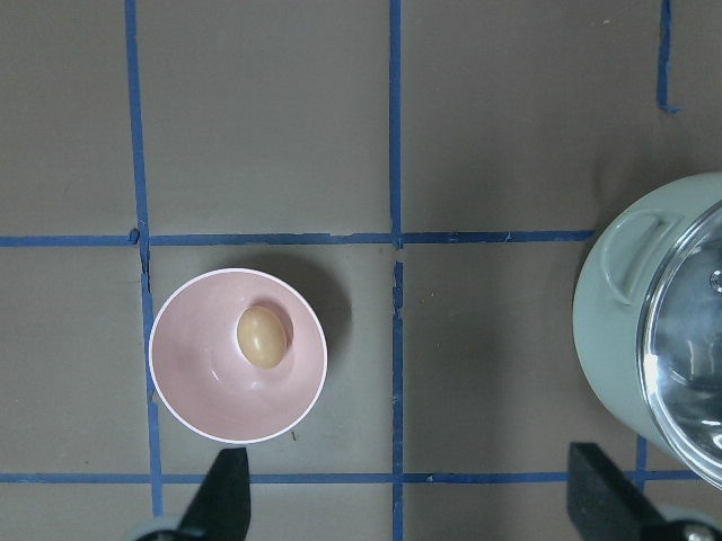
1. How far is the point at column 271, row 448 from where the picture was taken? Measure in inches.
20 inches from the camera.
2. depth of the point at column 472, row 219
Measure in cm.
That's 49 centimetres.
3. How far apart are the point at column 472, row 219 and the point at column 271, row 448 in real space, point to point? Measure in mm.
Best guess: 295 millimetres.
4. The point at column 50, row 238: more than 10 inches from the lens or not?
Yes.
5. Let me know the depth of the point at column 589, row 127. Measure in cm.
It's roughly 48 centimetres from the lens.
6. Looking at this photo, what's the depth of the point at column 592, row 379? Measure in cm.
Close to 46 centimetres.
